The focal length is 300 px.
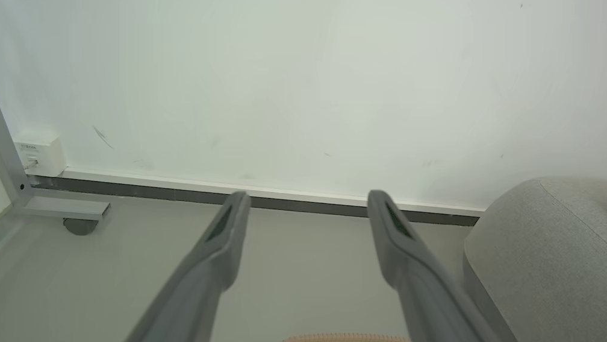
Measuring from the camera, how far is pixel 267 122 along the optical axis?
0.703 meters

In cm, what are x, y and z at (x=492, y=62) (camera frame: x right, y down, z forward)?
(42.4, -24.4, 65.4)

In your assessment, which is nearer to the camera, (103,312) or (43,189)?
(103,312)

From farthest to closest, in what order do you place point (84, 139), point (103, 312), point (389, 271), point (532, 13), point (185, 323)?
point (84, 139) > point (532, 13) > point (103, 312) > point (389, 271) > point (185, 323)

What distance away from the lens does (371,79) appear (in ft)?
2.168

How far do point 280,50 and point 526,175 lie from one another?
771mm

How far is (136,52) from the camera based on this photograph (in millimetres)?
601

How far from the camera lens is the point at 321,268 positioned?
0.701 metres

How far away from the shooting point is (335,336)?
414mm

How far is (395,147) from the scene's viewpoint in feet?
2.495

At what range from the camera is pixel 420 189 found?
0.842 m

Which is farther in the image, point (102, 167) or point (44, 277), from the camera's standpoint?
point (102, 167)

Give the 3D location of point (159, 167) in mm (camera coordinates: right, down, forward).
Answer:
(-370, -9, 751)

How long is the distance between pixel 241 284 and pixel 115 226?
1.146 feet

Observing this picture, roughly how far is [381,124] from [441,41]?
0.707ft

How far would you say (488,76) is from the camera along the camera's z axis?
26.43 inches

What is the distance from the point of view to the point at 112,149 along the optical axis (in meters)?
0.715

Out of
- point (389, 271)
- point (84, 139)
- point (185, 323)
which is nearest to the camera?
point (185, 323)

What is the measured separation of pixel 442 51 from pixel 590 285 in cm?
49.7

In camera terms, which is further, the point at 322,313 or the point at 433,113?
the point at 433,113

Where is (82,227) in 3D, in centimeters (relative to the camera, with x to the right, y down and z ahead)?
(-50.3, 12.9, 64.7)

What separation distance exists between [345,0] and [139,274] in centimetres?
69.9

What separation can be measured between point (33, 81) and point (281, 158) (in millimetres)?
576
